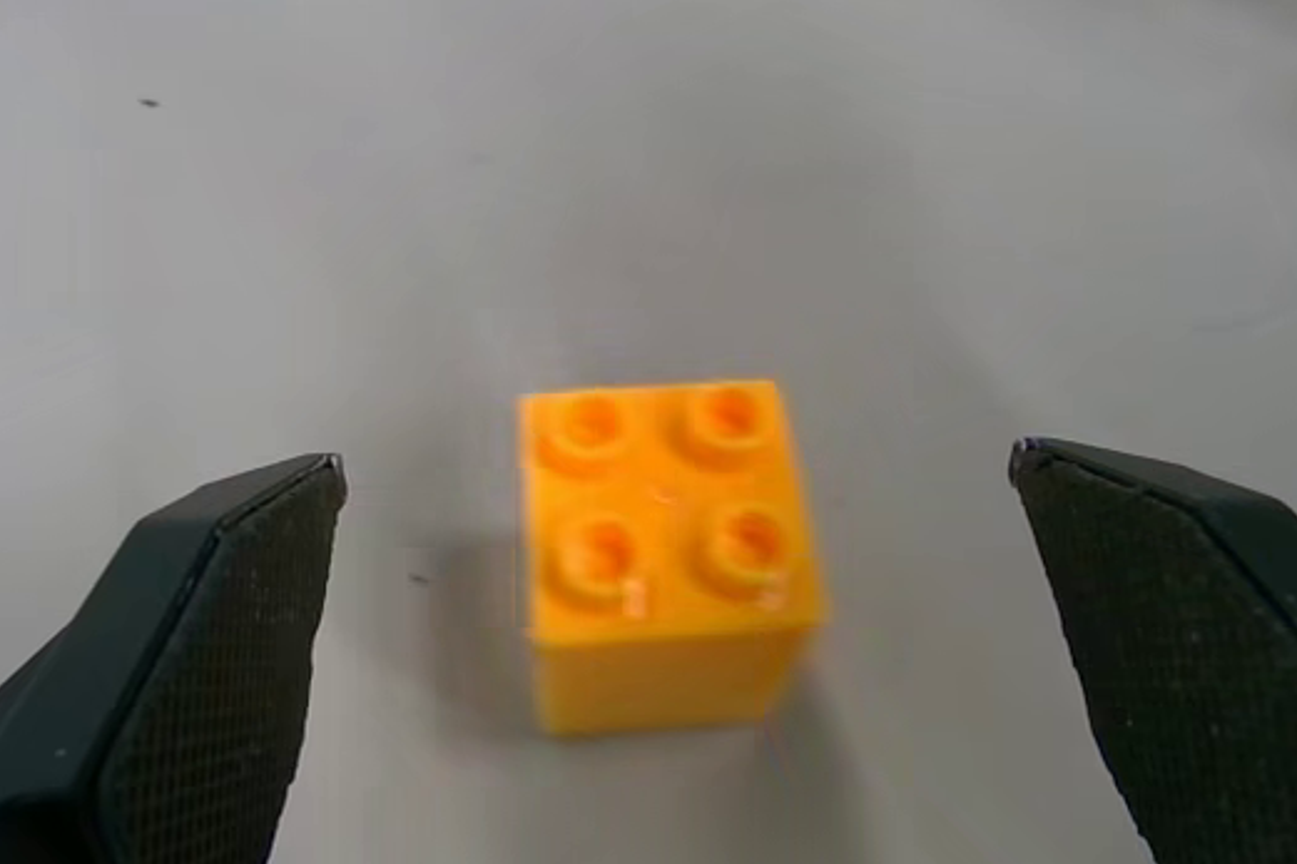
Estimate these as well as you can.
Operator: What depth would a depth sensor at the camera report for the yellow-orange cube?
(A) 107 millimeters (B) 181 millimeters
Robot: A
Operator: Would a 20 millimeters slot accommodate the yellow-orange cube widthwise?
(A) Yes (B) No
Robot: B
